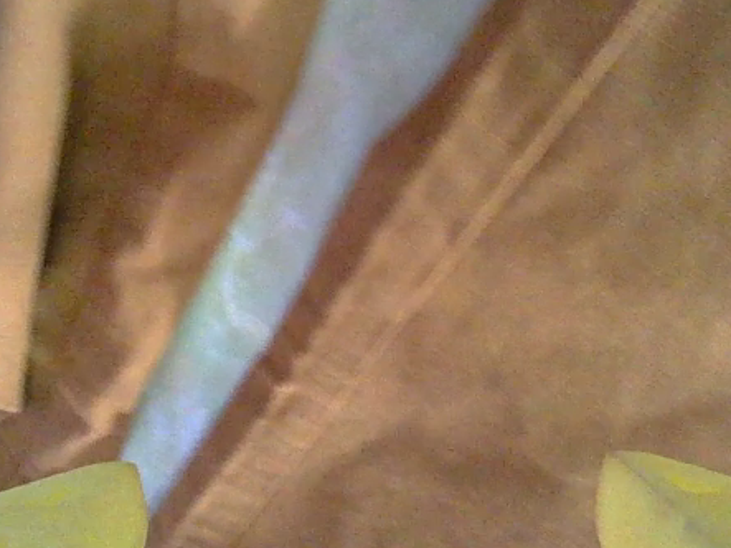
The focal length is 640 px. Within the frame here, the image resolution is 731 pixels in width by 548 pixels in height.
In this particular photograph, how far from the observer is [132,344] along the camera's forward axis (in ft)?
0.703

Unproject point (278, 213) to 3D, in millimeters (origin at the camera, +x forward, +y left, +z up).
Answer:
(176, 24, 17)

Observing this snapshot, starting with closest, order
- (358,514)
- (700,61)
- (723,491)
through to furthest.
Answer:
(723,491), (700,61), (358,514)

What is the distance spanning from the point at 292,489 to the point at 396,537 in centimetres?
3.6

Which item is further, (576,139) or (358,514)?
(358,514)

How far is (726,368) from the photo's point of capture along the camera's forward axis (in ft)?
0.434

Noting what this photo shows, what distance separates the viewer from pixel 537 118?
122 mm

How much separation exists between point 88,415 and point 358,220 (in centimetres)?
13.9

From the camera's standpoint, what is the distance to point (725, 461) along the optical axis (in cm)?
13.8

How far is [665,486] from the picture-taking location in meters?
0.080

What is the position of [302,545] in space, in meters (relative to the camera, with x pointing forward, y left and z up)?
(0.213, 0.020, -0.088)

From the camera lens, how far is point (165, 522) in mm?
242

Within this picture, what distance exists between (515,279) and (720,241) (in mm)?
42

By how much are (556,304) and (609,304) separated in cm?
1.1

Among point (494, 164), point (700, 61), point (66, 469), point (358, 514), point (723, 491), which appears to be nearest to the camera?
point (723, 491)

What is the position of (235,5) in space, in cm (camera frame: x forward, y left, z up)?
(14.7, 3.1, 6.3)

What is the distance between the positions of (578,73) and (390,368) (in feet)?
0.298

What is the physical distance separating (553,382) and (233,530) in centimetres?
13.2

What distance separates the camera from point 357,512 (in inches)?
7.78

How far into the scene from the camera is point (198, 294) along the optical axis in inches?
7.86

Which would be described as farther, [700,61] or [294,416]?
[294,416]

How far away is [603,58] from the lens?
113 mm

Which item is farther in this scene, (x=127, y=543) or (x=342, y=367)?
(x=342, y=367)
